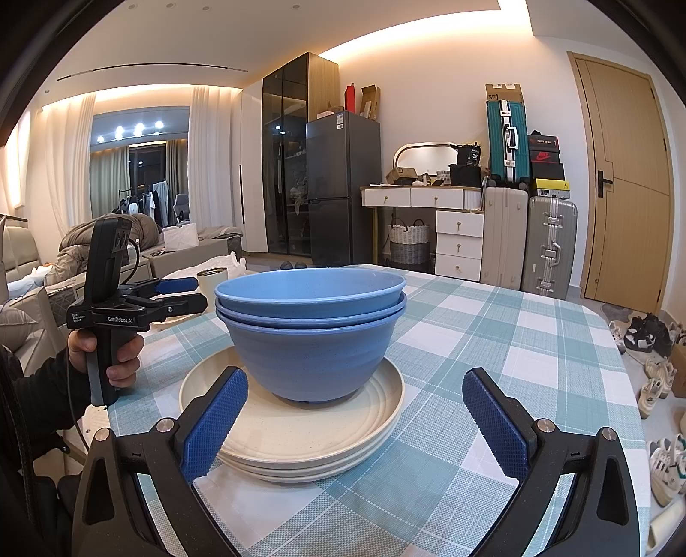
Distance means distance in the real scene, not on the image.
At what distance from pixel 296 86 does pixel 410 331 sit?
10.432ft

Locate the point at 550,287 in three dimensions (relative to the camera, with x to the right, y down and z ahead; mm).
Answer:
(1321, -64, 1431)

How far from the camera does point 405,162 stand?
7.213ft

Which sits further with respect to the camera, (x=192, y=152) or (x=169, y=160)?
(x=169, y=160)

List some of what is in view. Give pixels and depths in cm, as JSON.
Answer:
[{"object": "checked tablecloth", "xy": [492, 342], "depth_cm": 34.5}]

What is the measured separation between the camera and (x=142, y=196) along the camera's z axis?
326.4 cm

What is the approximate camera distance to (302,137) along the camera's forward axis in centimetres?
241.5

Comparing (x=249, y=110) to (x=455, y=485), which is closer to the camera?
(x=455, y=485)

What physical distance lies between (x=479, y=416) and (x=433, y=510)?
113 millimetres

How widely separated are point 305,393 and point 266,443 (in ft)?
0.196

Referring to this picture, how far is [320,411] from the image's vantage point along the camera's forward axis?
23.0cm

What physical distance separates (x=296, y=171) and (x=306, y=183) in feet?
0.743

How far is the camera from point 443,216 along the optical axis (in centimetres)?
178.4

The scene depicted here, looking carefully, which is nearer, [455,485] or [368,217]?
[455,485]

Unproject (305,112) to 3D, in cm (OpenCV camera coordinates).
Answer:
(-53.9, -199.6, 230.1)

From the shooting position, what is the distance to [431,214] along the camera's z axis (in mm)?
2098

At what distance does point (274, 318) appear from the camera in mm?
159

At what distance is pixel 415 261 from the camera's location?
209.0 cm
